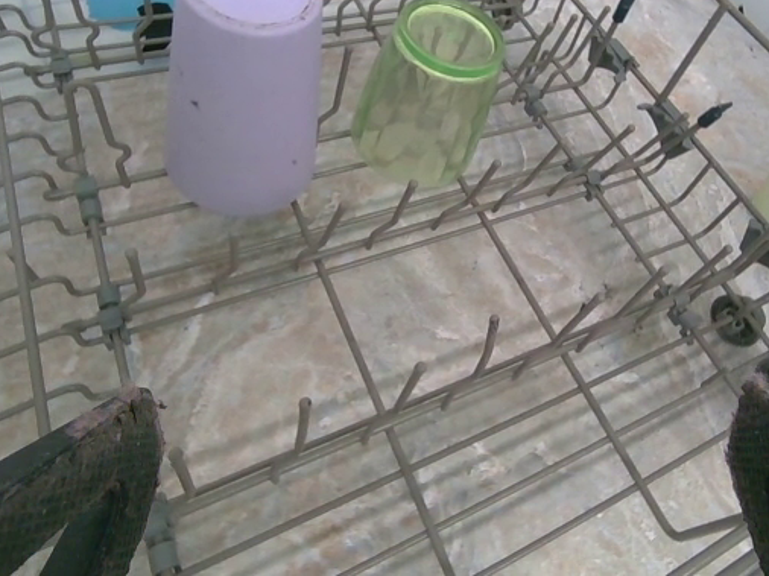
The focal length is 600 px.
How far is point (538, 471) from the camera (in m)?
0.330
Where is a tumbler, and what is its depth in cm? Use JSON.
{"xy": [426, 90], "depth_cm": 32.0}
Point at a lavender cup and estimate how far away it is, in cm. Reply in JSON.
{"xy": [243, 75], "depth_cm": 26.2}
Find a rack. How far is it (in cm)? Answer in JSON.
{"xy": [389, 432], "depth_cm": 29.5}
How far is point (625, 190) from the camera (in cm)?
47.2
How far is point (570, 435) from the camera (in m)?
0.346
